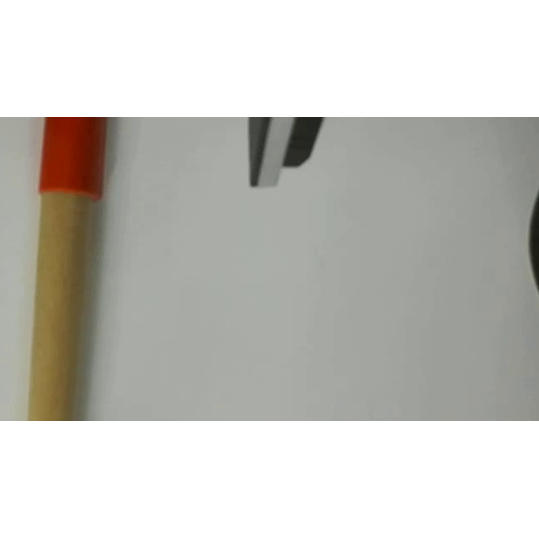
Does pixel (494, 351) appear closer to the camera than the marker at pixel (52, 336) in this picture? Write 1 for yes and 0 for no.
0
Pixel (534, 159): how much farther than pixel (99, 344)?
~4.4cm
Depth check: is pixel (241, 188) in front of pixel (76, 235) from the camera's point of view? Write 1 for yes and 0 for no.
0
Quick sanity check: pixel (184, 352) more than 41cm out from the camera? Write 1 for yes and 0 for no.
0
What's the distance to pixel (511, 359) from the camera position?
~21.6cm
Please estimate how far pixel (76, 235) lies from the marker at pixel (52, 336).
~2.9cm
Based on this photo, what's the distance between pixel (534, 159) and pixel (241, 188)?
~10.5cm
